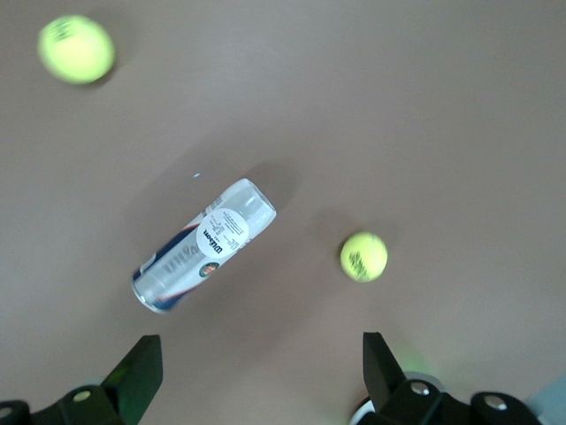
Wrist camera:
Which lies at the greater depth: point [14, 227] or point [495, 322]? -> Point [495, 322].
How far off is point [346, 202] from whoever took this picture? No need to be exact. -> About 530mm.
Give me the direct distance from point [303, 63] to point [14, 227]. No need to be exact. -> About 461mm.
What's the z-distance of point [286, 225] from the camera? No need to be exact. -> About 528mm.
Depth to point [72, 194], please. No need to be exact. -> About 472mm.
Estimate depth: point [195, 196]. No need to be exact. -> About 497mm.
Give me the depth of point [303, 63]. No need to be exact. -> About 464mm.
